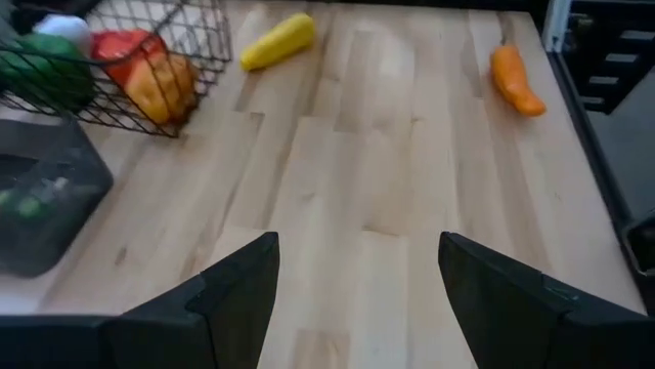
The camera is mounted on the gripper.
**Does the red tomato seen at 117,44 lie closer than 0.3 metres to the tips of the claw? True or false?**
false

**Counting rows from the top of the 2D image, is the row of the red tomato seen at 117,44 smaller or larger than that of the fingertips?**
smaller

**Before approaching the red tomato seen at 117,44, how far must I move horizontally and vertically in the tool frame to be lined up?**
left 0.266 metres / up 0.082 metres

